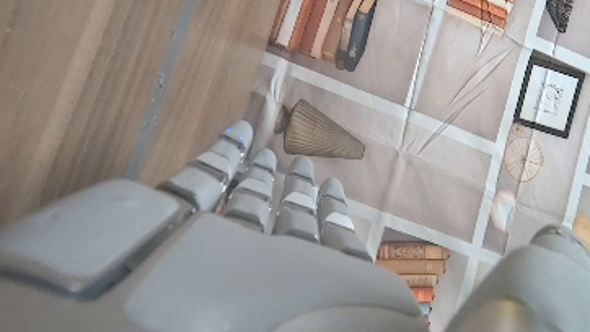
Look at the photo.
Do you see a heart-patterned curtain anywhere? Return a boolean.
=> False
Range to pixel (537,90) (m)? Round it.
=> 0.52
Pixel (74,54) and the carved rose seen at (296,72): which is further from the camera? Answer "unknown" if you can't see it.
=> unknown
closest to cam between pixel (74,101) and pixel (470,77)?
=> pixel (74,101)
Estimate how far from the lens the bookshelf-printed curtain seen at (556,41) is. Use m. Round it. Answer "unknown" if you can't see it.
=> 0.52
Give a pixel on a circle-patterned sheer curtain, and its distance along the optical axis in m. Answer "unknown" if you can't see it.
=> unknown
